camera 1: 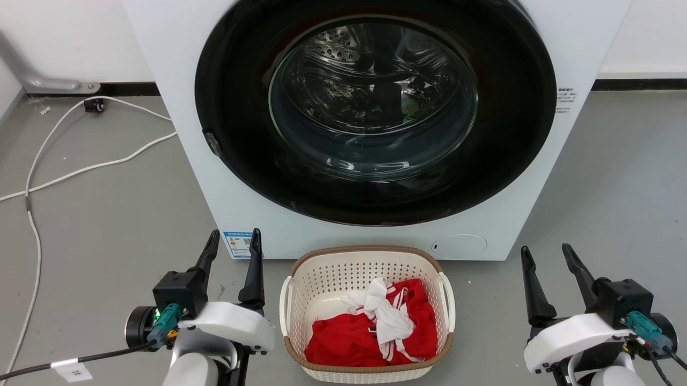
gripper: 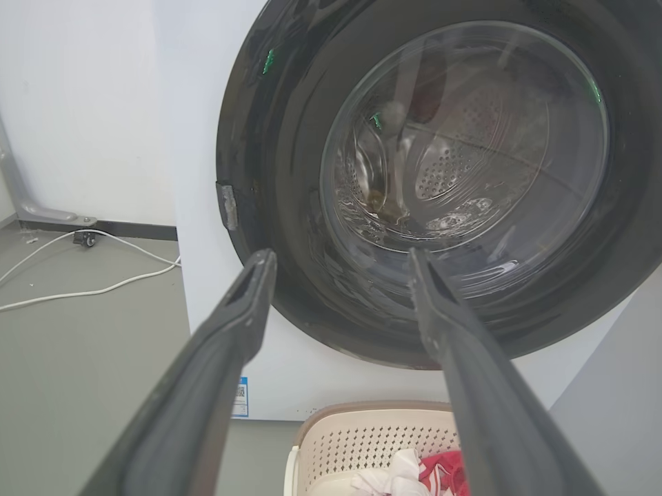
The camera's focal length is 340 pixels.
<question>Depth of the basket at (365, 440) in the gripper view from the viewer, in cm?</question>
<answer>It's roughly 53.9 cm from the lens.</answer>
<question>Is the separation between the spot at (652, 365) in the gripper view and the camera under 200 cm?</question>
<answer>yes</answer>
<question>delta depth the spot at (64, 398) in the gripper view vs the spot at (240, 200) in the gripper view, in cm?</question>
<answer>30.9 cm farther.</answer>
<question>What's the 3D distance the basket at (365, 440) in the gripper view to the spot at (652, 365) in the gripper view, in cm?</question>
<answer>The distance is about 81.1 cm.</answer>
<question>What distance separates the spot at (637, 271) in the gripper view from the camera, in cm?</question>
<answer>Depth: 36.3 cm.</answer>
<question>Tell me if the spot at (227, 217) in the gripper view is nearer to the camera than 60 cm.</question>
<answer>yes</answer>
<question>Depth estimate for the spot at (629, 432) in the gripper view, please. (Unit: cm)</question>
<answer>Somewhere near 64.4 cm.</answer>
